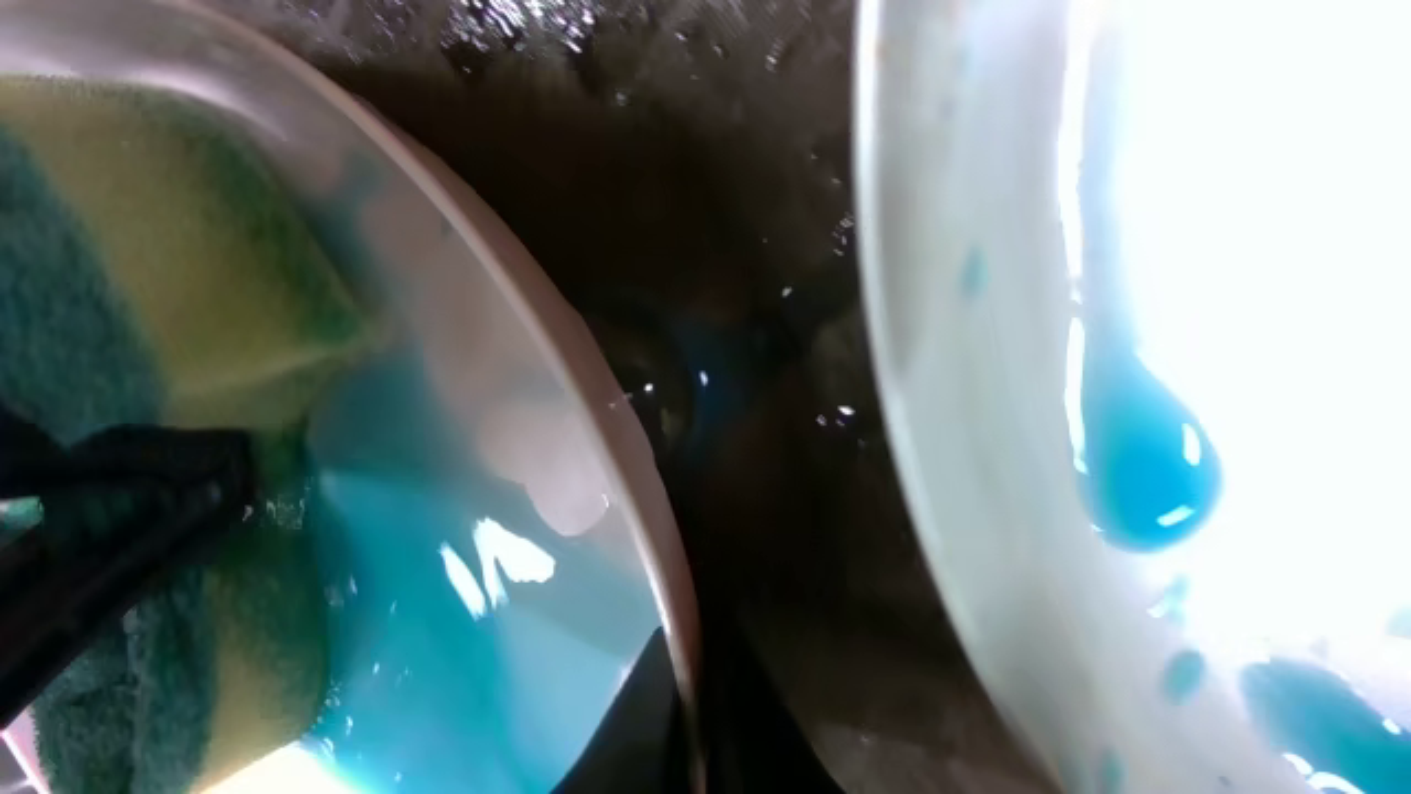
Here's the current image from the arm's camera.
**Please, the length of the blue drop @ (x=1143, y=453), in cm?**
2.0 cm

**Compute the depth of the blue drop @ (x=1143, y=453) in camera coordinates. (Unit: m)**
0.068 m

